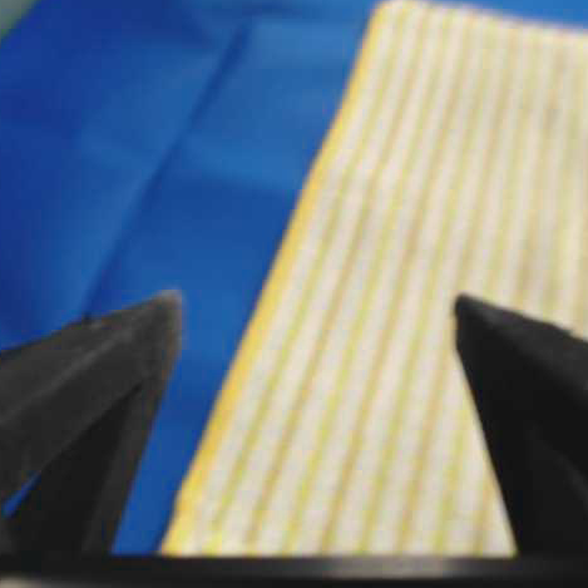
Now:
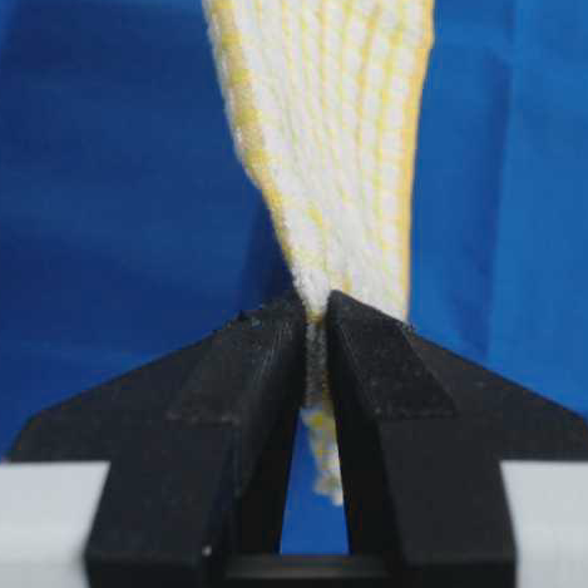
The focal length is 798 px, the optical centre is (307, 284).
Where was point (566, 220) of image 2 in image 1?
out of view
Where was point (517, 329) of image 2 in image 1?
out of view
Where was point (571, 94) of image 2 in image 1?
out of view
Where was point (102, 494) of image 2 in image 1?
on the gripper
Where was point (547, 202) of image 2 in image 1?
out of view
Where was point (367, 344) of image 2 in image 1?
on the gripper
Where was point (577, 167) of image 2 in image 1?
out of view
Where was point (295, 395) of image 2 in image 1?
on the gripper
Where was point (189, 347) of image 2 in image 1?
on the gripper
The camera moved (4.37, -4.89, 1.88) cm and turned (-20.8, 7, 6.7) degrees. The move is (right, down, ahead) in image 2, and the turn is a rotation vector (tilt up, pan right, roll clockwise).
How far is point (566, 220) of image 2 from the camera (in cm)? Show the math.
In image 1: out of view, so can't triangulate
Depth by eye ≈ 32.3 cm
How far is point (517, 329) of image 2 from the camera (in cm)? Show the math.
In image 1: out of view, so can't triangulate
Depth by eye ≈ 30.9 cm
